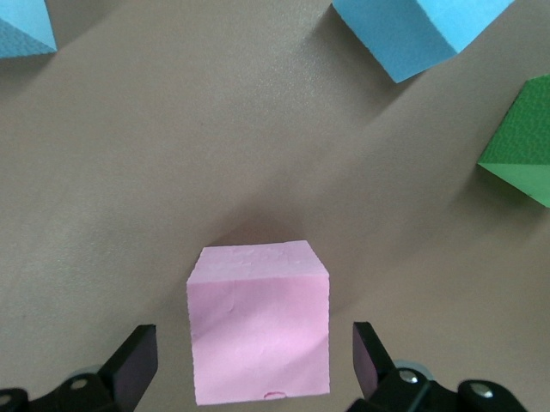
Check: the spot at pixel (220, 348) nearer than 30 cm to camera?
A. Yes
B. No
A
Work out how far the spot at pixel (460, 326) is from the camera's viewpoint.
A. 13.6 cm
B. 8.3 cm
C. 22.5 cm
C
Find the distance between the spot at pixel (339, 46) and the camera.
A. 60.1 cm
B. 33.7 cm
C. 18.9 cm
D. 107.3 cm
C
